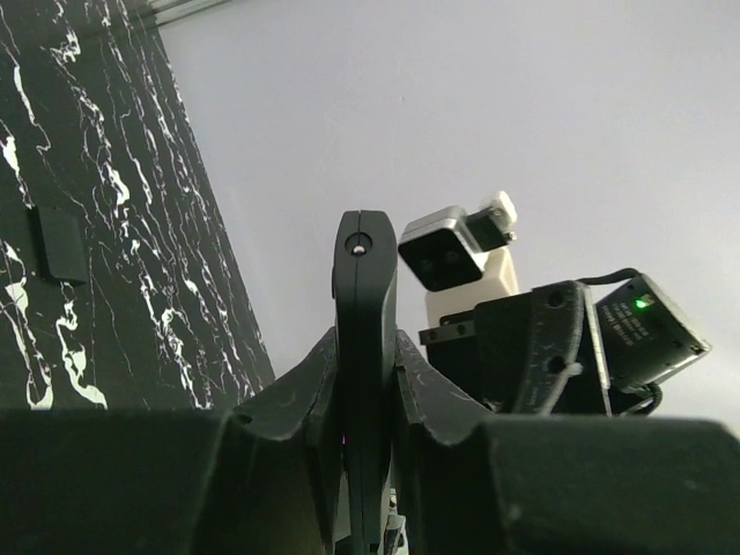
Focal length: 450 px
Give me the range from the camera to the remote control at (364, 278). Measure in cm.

9.0 centimeters

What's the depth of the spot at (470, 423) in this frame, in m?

0.075 meters

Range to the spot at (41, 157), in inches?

13.8 inches

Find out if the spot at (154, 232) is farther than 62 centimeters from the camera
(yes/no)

no

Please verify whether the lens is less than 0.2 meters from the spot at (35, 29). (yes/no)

no

